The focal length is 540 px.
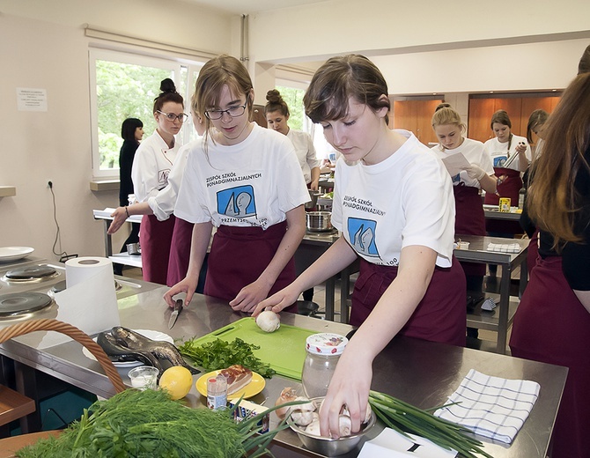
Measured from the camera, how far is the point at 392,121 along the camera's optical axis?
9258mm

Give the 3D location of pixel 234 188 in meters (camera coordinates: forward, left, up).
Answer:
(1.98, 0.22, 0.15)

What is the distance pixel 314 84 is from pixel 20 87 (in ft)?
14.4

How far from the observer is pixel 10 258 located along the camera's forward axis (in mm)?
2334

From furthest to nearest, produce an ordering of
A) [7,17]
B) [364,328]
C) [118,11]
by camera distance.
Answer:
[118,11], [7,17], [364,328]

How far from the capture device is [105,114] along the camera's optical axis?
5.64 meters

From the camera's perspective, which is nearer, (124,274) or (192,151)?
(192,151)

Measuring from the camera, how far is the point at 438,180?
4.36 ft

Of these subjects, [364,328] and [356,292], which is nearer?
[364,328]

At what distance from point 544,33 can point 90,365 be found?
5.05 meters

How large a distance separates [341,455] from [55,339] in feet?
2.90

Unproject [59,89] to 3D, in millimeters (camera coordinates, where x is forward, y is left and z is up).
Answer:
(5094, 2231, 1322)

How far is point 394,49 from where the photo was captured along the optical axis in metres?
5.84

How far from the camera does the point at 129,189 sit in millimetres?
5270

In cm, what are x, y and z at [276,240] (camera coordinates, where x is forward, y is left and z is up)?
(206, 7, -4)

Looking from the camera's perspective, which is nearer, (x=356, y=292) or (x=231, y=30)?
(x=356, y=292)

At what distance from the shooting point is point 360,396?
2.93 feet

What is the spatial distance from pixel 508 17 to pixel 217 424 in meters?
5.34

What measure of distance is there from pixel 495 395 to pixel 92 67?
531 centimetres

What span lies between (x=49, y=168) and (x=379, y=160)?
4.46 metres

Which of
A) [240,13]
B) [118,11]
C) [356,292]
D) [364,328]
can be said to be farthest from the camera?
[240,13]

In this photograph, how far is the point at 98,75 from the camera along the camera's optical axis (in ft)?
18.1

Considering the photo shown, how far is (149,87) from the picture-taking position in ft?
20.0
